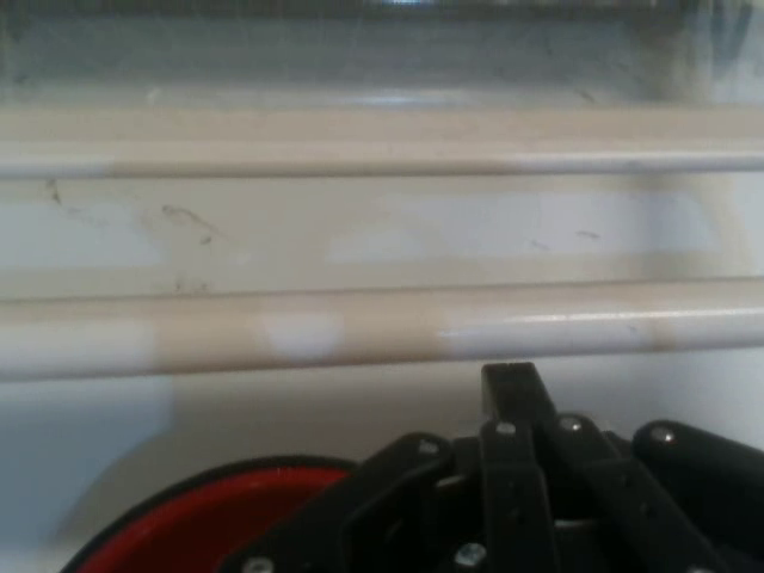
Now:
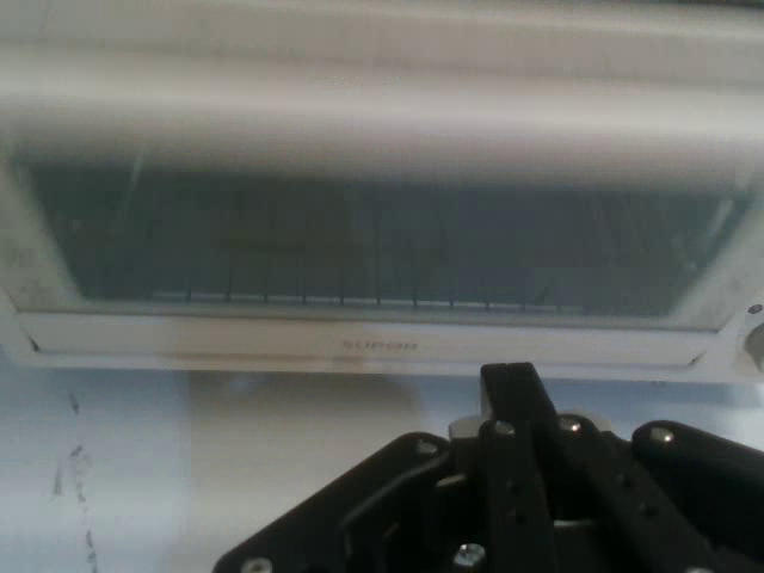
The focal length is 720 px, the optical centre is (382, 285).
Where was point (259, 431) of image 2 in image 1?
[230, 61]
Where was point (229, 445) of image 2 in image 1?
[197, 75]
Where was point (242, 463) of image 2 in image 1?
[214, 92]
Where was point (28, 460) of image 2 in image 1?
out of view
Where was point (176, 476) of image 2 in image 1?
[137, 104]
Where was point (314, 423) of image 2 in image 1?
[294, 52]
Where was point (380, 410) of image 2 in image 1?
[371, 39]
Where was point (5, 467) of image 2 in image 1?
out of view
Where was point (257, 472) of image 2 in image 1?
[232, 100]
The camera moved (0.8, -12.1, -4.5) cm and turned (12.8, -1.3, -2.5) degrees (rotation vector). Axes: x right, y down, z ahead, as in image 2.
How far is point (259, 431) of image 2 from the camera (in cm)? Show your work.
Same point in image 1: (230, 61)
Lens distortion: small
With the camera's turn undone = (230, 61) rotated by (-12.8, 1.3, 2.5) degrees = (259, 223)
Disparity in y = 223 - 431 = -208 px
Pixels from centre = 223 - 285 = -62 px
Depth = (focal length · move down - pixels from centre · move ahead) / disparity = (720 · (-12.1) - (-62) · (-4.5)) / (-208) = (-8712 - 279) / (-208) = -8991 / (-208) = 43.2 cm
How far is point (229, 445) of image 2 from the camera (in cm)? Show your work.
Same point in image 1: (197, 75)
Lens distortion: small
With the camera's turn undone = (197, 75) rotated by (-12.8, 1.3, 2.5) degrees = (227, 235)
Disparity in y = 235 - 445 = -210 px
Pixels from centre = 235 - 285 = -50 px
Depth = (focal length · move down - pixels from centre · move ahead) / disparity = (720 · (-12.1) - (-50) · (-4.5)) / (-210) = (-8712 - 225) / (-210) = -8937 / (-210) = 42.6 cm
